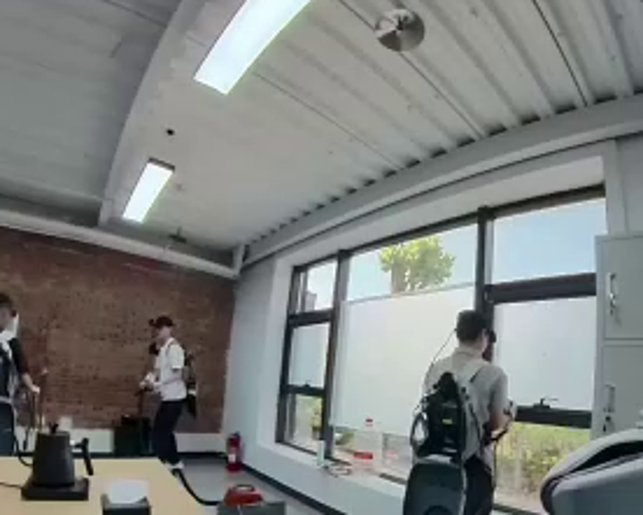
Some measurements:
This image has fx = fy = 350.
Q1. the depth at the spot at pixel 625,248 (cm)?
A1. around 108.1cm

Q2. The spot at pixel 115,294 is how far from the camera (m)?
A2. around 4.272m

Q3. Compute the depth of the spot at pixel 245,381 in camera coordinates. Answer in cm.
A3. around 429.1cm

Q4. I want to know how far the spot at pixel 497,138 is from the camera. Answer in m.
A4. around 2.237m

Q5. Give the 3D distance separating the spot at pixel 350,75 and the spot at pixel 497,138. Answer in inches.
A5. around 40.2in

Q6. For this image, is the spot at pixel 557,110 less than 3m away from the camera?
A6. yes

